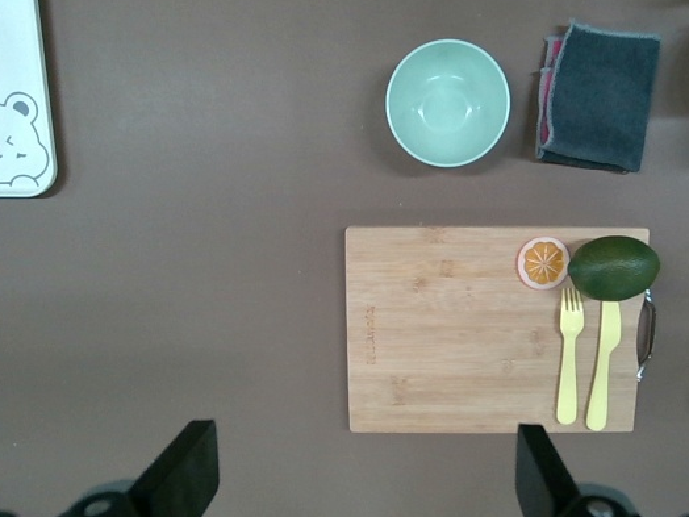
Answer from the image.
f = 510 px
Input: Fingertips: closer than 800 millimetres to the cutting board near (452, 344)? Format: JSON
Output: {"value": true}
